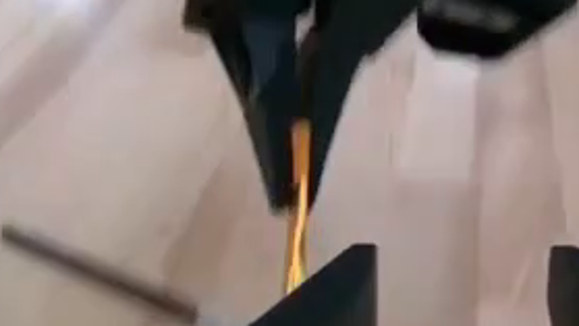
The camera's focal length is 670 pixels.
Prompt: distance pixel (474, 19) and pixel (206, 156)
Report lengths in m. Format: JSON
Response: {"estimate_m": 0.178}

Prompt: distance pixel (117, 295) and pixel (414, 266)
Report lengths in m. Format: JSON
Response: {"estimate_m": 0.131}

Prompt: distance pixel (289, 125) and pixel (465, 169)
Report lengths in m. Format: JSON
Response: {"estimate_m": 0.189}

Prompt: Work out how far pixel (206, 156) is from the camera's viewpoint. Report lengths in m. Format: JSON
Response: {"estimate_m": 0.374}

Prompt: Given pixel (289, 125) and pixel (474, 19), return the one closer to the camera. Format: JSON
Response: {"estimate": "pixel (289, 125)"}

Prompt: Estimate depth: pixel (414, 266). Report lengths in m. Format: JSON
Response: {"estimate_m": 0.313}

